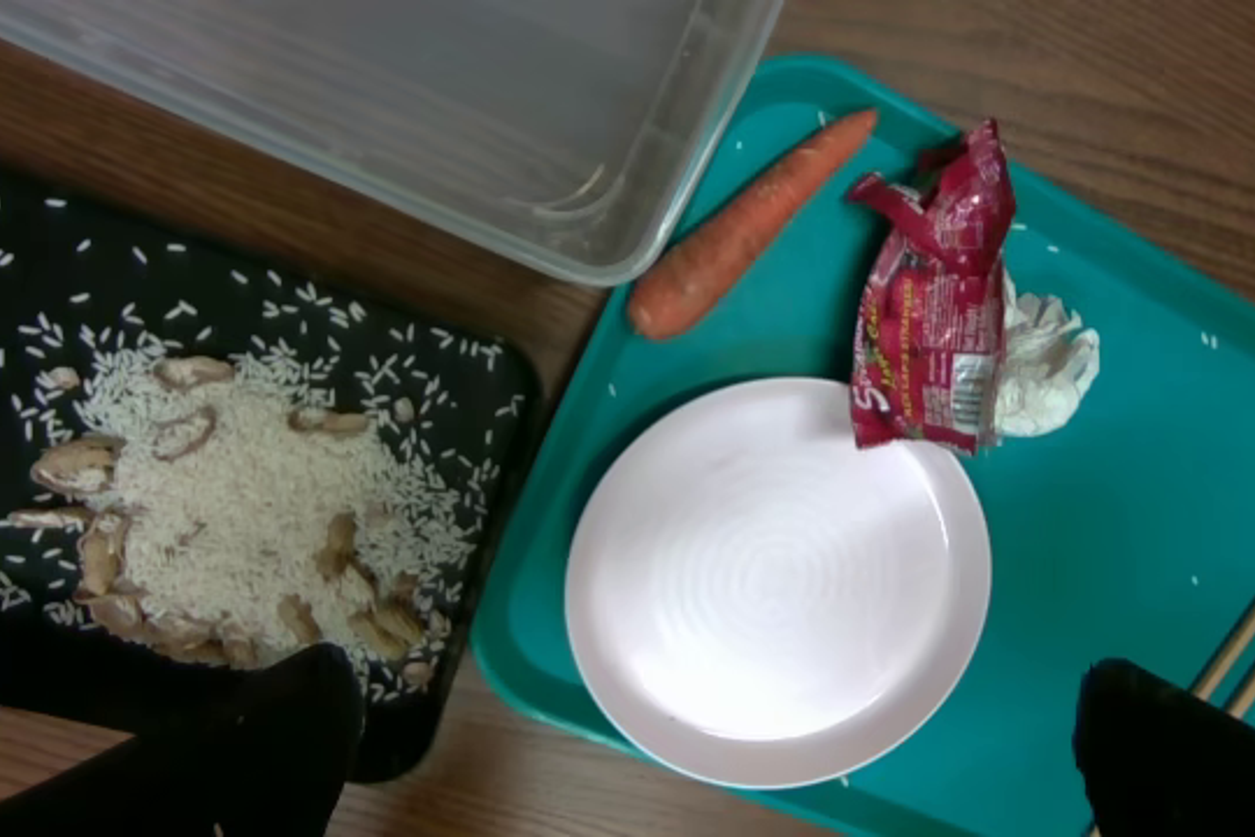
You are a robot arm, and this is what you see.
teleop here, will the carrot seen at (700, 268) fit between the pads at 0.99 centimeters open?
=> no
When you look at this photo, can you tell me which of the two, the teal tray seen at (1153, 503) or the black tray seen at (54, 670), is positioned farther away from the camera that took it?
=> the teal tray
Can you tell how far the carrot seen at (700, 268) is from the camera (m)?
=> around 0.292 meters
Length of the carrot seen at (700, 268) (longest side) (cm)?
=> around 12.4 centimeters
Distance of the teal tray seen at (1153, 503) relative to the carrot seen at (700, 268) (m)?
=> around 0.255 meters
